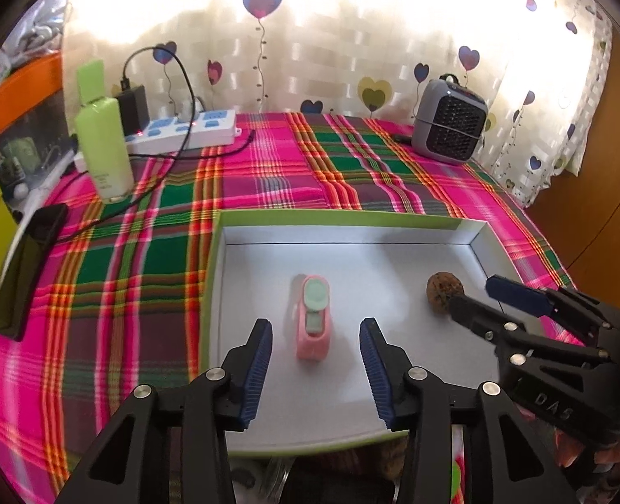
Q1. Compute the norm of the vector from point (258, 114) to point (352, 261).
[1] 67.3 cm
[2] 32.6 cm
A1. 2

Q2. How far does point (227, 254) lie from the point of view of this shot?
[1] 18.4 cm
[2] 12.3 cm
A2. 1

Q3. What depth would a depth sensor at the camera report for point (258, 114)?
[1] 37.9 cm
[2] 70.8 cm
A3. 1

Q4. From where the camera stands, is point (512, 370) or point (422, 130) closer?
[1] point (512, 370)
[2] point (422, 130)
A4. 1

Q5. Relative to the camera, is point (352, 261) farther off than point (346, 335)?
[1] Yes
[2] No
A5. 1

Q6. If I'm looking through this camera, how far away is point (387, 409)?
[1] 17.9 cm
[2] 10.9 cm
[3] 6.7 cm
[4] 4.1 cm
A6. 3

